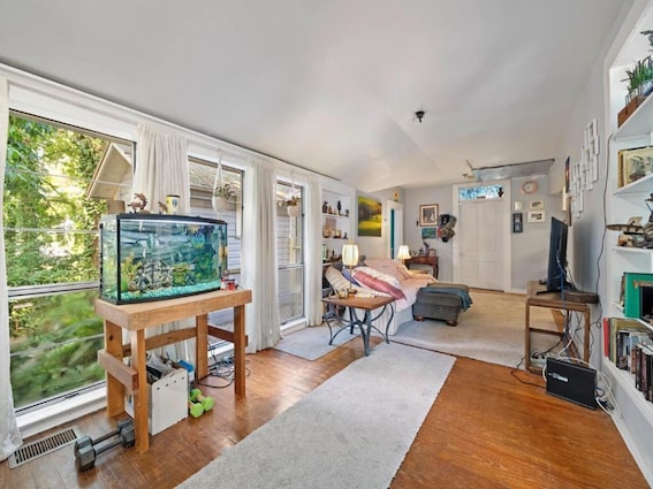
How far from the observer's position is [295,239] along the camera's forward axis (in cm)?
411

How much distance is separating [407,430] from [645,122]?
2336 millimetres

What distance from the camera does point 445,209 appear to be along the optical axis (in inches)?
277

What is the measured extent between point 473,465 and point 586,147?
2.73 meters

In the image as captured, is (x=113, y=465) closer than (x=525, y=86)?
Yes

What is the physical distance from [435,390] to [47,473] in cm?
252

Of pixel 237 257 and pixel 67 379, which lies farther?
pixel 237 257

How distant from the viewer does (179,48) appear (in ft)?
5.82

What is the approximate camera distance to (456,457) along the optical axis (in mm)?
1598

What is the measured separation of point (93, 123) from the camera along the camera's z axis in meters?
2.05

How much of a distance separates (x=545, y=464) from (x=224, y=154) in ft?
11.2

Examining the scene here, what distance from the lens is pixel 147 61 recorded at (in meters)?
1.82

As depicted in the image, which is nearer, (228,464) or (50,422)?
(228,464)

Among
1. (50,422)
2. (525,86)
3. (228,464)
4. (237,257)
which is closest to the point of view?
(228,464)

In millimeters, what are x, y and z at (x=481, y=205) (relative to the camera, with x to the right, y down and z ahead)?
(3611, -912, 6607)

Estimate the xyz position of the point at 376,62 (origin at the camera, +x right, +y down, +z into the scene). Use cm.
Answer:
(38, -142, 219)

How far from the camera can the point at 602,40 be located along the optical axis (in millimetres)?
2091

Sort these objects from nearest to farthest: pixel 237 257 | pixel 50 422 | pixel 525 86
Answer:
pixel 50 422, pixel 525 86, pixel 237 257

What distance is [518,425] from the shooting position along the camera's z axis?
188 cm

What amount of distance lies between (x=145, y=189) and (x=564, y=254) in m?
3.81

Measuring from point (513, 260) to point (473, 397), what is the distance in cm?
507

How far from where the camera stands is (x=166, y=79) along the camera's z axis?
1.99 metres

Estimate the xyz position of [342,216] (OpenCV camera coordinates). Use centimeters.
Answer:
(27, -49, 494)
